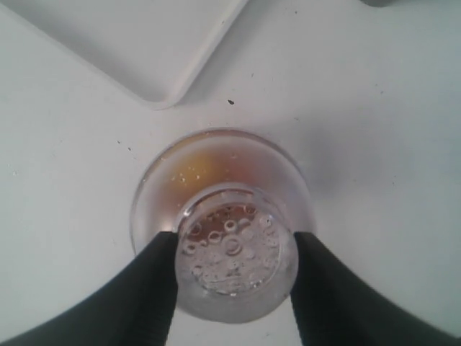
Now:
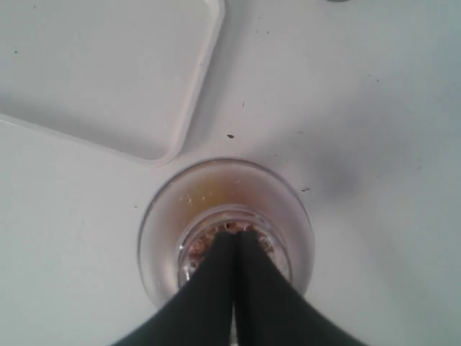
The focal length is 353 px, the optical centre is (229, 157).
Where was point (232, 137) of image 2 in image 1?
[232, 103]
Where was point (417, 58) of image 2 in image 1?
[421, 83]
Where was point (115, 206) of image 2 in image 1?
[99, 136]
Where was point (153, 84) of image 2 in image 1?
[170, 26]
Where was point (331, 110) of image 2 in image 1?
[331, 107]
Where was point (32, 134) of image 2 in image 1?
[32, 37]
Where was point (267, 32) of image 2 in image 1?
[296, 12]
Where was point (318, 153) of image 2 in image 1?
[306, 143]
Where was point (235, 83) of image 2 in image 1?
[251, 52]
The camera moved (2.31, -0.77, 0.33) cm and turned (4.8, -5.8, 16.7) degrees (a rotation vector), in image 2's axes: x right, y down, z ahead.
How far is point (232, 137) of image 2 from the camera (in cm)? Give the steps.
Same point in image 1: (232, 103)
Lens distortion: small
Corrected for the turn = (232, 103) rotated by (-4.8, 5.8, -16.7) degrees = (256, 129)
Disparity in x = 256 − 232 = 24 px
Pixels from centre = 256 − 229 = 27 px
Depth = (focal length × move right − pixels from centre × move ahead) ÷ disparity = (353 × 2.31 − 27 × 0.33) ÷ 24 = (815.43 − 8.91) ÷ 24 = 806.52 ÷ 24 = 33.6 cm
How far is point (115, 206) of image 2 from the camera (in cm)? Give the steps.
Same point in image 1: (99, 136)
Lens distortion: small
Corrected for the turn = (99, 136) rotated by (-4.8, 5.8, -16.7) degrees = (141, 197)
Disparity in x = 141 − 115 = 26 px
Pixels from centre = 141 − 229 = -88 px
Depth = (focal length × move right − pixels from centre × move ahead) ÷ disparity = (353 × 2.31 − (-88) × 0.33) ÷ 26 = (815.43 − (-29.04)) ÷ 26 = 844.47 ÷ 26 = 32.5 cm
